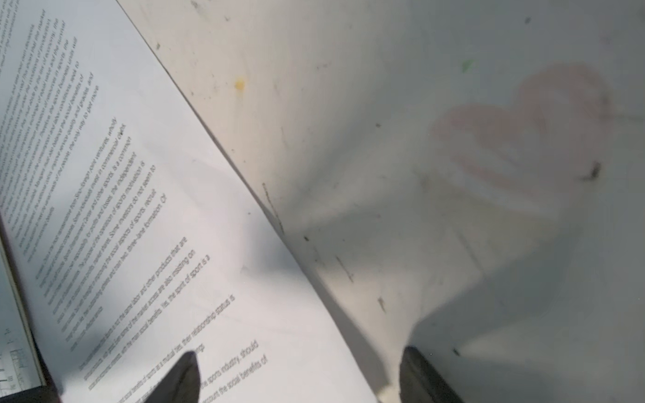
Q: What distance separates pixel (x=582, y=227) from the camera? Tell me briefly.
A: Maybe 0.077 m.
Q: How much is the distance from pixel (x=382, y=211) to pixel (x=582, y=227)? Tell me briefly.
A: Just about 0.045 m.
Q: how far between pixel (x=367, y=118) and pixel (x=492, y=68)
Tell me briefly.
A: Close to 0.032 m.
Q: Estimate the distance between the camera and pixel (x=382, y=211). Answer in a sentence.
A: It's about 0.094 m away.
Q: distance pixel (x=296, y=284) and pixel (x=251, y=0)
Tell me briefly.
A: Just about 0.091 m.
